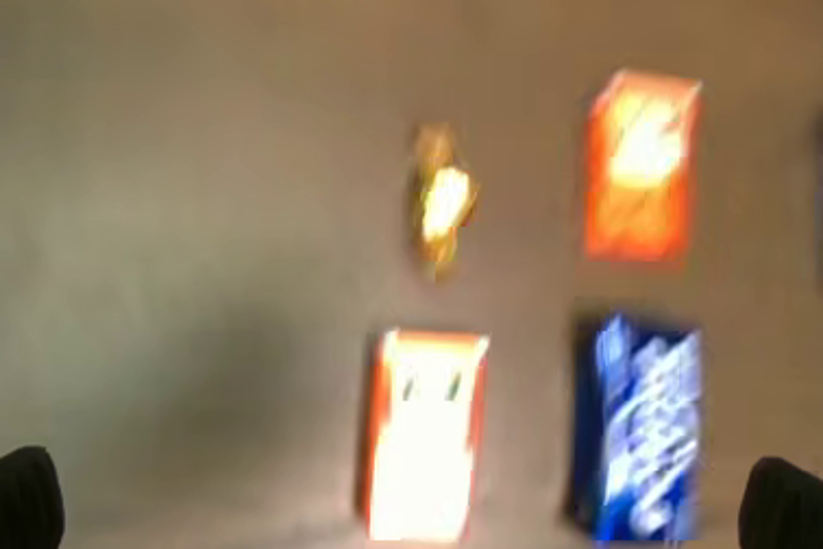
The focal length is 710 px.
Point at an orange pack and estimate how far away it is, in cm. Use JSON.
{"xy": [649, 103], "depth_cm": 29.8}
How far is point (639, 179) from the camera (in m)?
0.291
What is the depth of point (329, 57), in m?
0.270
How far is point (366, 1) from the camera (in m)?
0.277
